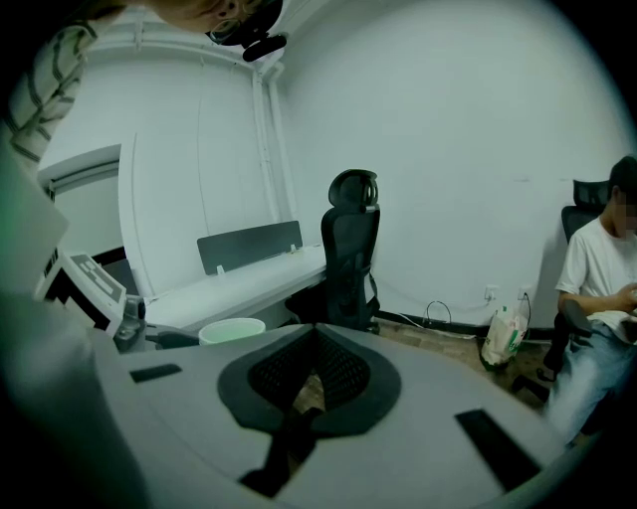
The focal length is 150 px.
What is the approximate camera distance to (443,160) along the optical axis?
26.30 inches

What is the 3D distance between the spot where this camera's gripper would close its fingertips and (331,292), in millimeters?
622

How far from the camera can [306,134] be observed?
3.947 feet

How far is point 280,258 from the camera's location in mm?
1015

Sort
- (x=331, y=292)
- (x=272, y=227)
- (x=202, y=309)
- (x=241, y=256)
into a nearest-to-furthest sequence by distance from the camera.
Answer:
(x=202, y=309), (x=331, y=292), (x=241, y=256), (x=272, y=227)

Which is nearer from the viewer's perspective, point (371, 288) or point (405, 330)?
point (371, 288)

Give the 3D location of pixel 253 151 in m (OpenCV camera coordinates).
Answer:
(-0.545, -0.855, 1.093)

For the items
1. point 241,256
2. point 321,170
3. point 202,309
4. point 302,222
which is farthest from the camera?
point 302,222

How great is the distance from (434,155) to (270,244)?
1258 mm

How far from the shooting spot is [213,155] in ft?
2.858

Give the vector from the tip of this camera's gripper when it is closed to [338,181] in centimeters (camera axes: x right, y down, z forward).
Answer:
(9.6, -34.4, 48.0)

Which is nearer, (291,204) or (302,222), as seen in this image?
(291,204)

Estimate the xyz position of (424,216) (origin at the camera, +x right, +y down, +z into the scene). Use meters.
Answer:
(0.691, -0.230, 0.844)

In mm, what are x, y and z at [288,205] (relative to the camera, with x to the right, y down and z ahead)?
(-263, -420, 1315)

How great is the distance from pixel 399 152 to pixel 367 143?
0.792 ft

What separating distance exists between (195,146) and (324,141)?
1.010 m

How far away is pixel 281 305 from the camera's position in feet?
4.324

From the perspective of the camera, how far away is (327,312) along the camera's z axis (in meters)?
0.712

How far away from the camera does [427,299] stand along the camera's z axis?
3.091 ft

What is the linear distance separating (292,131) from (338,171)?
2.473 ft

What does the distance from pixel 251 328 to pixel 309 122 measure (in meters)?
1.627

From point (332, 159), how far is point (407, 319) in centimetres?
145.4

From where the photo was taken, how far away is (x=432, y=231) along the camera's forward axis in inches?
32.81

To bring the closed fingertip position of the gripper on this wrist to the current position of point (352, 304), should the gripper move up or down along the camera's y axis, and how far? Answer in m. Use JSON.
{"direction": "down", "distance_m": 0.228}

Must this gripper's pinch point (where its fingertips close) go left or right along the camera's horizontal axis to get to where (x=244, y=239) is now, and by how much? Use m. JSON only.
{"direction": "left", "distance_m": 0.484}

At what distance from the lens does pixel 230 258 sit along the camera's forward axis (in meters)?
0.900

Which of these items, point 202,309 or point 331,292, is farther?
point 331,292
